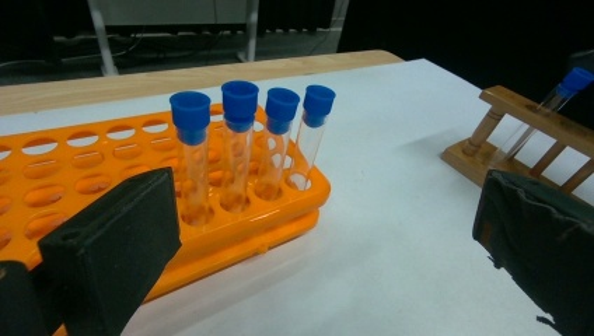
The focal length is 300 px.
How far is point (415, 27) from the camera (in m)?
1.14
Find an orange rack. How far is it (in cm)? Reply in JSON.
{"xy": [65, 164], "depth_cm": 17.9}
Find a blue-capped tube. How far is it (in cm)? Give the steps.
Position in the image: (320, 95)
Opposite edges: (297, 134), (320, 140)
Span in the image = √((320 − 297)² + (140 − 134)²) = 24 px
True span ≈ 1.4 cm
Depth = focal length × true span / span in the image = 300 × 1.4 / 24 = 17.5 cm
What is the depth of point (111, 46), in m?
1.67
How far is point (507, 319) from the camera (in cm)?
20.6
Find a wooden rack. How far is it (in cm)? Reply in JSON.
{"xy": [467, 156], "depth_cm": 32.4}
